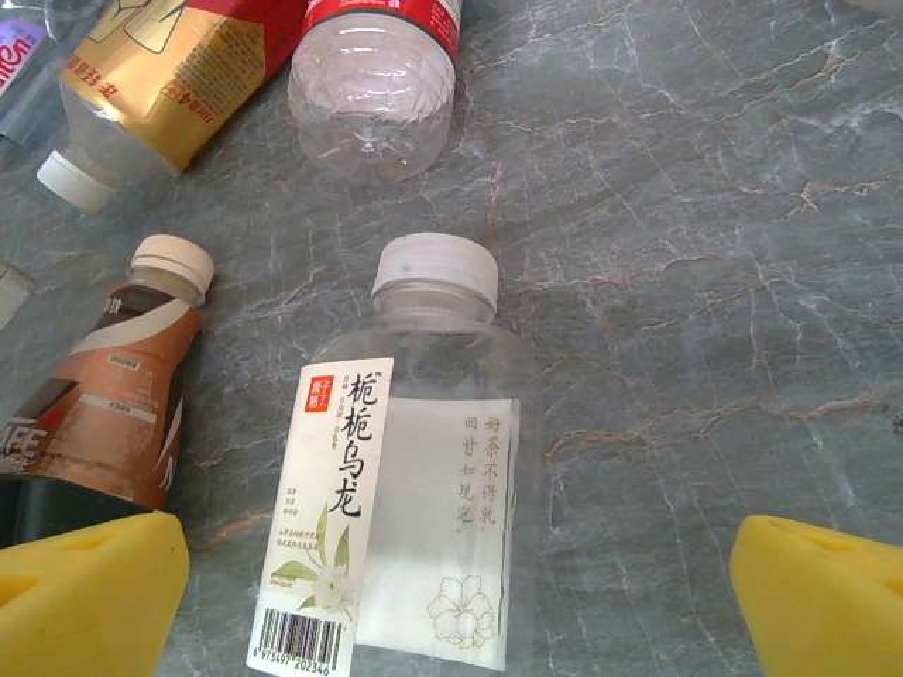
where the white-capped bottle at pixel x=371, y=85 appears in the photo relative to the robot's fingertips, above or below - above
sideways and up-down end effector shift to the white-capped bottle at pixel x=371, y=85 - left 1 inch and up 3 inches
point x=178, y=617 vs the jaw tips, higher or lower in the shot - lower
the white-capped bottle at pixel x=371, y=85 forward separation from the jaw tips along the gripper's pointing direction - 6 inches
